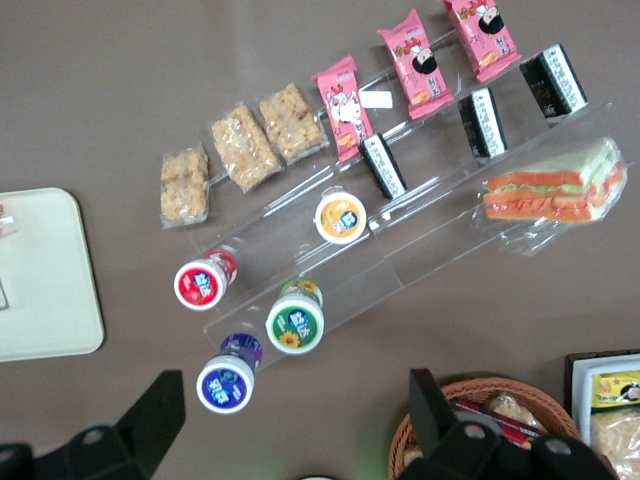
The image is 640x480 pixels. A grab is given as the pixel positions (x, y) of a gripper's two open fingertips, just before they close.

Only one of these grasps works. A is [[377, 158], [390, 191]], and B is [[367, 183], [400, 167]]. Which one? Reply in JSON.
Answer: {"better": "B", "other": "too_narrow"}

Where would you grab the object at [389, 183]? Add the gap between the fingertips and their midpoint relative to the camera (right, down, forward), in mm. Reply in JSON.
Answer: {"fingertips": [[361, 178], [400, 157]], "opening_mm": 52, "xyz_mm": [67, -86, 459]}

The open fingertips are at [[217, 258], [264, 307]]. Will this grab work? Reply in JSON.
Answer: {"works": false, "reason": "finger_hits_object"}

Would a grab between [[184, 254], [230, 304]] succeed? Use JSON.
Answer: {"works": true}

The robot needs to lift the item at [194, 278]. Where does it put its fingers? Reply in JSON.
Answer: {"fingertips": [[186, 255], [227, 303]]}

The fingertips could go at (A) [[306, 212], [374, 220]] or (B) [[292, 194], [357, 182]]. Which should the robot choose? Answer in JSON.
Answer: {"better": "A", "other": "slips"}

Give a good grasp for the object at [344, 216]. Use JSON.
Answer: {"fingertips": [[308, 223], [372, 209]]}

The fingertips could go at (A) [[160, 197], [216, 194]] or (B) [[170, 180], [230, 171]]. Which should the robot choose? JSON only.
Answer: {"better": "A", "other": "finger_hits_object"}

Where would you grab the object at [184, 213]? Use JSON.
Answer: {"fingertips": [[159, 190], [214, 183]]}

